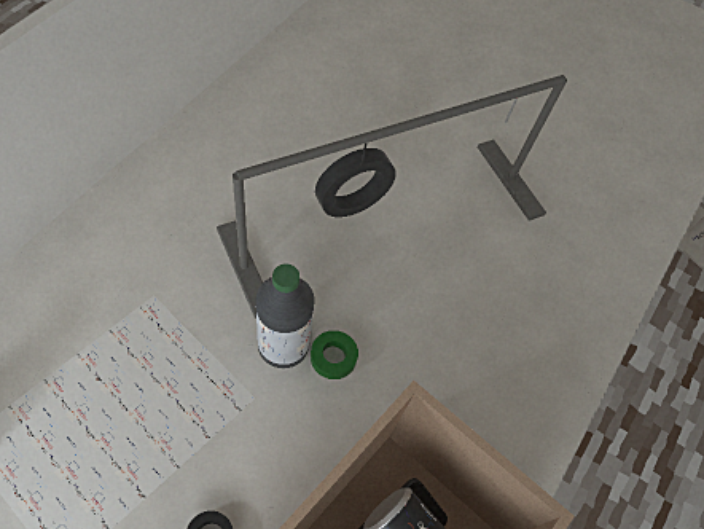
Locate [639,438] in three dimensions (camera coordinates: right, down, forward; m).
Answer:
(0.797, 0.486, 1.789)

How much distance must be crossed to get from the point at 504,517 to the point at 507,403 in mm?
172

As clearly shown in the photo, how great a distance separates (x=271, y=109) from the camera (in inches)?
42.37

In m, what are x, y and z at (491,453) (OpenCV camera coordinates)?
(0.140, 0.190, 0.639)

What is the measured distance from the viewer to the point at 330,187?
0.830 metres

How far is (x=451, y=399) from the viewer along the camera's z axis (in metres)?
0.844

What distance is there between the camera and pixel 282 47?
1.157 metres

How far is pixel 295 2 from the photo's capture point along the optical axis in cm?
119.5

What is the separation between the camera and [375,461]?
0.786 m

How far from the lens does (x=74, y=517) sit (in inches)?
28.08

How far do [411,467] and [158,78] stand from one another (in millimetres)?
676

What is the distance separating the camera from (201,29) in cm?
98.9

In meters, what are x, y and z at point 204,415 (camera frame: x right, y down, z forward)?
(-0.189, 0.193, 0.794)

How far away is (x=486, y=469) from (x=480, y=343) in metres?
0.254

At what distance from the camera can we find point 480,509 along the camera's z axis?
74.8 cm
